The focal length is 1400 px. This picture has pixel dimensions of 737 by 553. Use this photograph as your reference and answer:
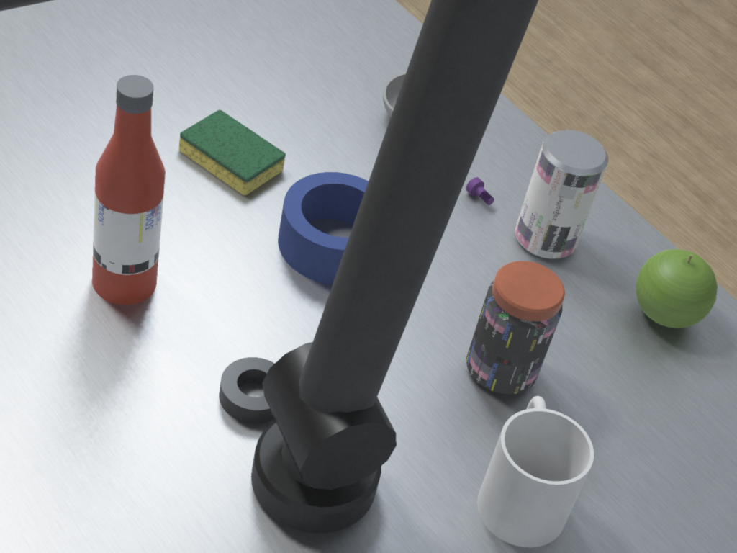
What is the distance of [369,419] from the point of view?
3.520ft

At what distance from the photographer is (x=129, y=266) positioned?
4.121ft

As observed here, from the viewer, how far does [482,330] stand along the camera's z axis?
125.3 cm

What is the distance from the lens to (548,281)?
1.236 metres

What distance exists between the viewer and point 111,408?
47.44 inches

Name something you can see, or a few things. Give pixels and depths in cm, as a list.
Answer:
- bottle (128, 200): 119.9 cm
- bolt (479, 190): 146.4 cm

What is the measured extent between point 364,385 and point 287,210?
0.332 metres

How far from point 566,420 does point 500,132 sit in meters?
0.487

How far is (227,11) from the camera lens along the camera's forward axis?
1.636 meters

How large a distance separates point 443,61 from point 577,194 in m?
0.525

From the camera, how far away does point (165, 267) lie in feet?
4.371

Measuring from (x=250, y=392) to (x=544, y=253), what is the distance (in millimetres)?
356

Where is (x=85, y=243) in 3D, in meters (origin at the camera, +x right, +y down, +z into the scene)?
(-0.270, -0.031, 1.337)

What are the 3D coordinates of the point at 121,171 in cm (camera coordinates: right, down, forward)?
(-20.9, -8.9, 118.5)

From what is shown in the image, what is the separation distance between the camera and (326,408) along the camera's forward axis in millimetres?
1072

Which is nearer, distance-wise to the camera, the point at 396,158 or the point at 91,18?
the point at 396,158

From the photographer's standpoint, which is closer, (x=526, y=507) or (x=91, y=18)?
(x=526, y=507)

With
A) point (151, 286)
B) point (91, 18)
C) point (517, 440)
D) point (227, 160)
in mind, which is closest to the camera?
point (517, 440)
